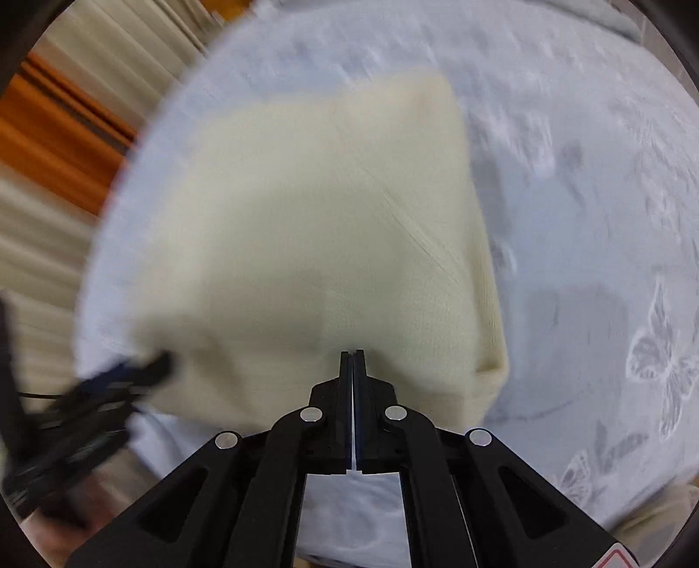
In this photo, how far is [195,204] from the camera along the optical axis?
261 mm

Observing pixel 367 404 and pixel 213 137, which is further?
pixel 213 137

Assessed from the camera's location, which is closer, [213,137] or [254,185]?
[254,185]

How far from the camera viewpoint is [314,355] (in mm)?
178

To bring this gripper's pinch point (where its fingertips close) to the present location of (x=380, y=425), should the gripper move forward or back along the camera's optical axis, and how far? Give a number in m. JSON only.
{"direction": "back", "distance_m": 0.053}

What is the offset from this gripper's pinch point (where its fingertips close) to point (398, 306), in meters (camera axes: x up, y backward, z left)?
(0.029, -0.038, -0.028)

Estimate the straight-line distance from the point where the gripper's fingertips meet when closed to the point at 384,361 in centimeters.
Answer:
3.8

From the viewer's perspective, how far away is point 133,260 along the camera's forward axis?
0.935 feet

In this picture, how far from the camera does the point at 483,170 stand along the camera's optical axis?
0.612 feet

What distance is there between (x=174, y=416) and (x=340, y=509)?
180 mm

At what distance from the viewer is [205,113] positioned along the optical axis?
1.114 ft

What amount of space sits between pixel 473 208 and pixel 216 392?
0.796 ft

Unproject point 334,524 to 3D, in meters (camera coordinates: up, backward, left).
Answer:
(-0.173, -0.151, 0.012)

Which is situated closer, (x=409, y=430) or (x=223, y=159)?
(x=409, y=430)

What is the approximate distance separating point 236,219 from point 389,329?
0.563 feet

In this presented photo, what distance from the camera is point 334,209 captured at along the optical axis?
0.20m

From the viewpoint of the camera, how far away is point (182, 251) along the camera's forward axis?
0.25 metres

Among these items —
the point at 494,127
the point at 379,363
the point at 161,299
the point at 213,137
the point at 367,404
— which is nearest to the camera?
the point at 367,404

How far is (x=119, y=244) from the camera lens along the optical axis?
31.4cm

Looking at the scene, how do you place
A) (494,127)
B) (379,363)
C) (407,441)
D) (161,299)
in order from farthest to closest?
(161,299)
(494,127)
(379,363)
(407,441)

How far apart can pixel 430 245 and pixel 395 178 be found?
0.06 metres

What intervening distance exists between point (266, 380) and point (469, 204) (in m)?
0.19

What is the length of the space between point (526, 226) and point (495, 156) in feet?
0.23

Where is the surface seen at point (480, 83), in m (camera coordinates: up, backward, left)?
(0.239, -0.211, -0.146)

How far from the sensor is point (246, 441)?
67 millimetres

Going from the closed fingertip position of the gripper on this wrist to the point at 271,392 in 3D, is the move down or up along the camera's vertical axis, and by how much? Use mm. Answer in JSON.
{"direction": "down", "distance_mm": 33}

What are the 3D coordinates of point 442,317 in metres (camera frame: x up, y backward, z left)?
(-0.013, -0.158, -0.055)
